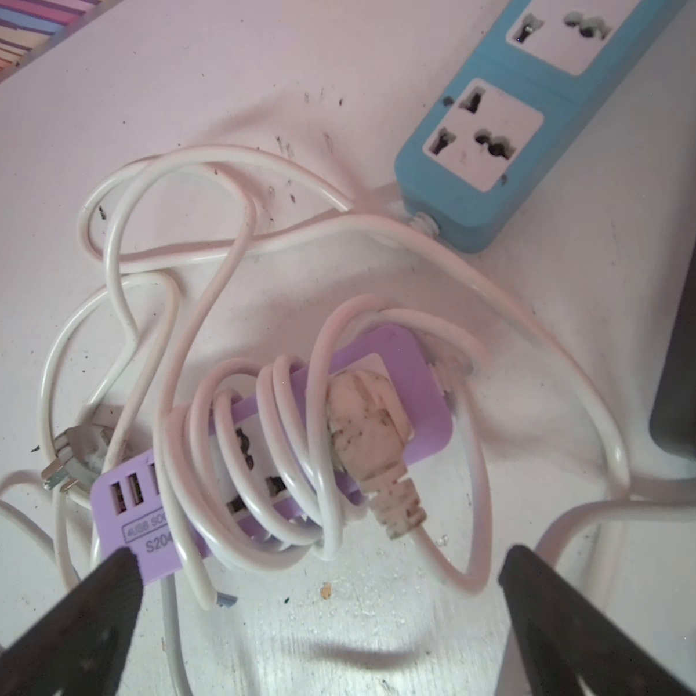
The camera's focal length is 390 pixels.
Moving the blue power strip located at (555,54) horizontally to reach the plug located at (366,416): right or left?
left
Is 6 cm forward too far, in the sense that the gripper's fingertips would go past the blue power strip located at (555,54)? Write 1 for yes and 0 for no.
0
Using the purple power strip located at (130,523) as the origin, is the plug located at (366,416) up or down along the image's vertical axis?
up
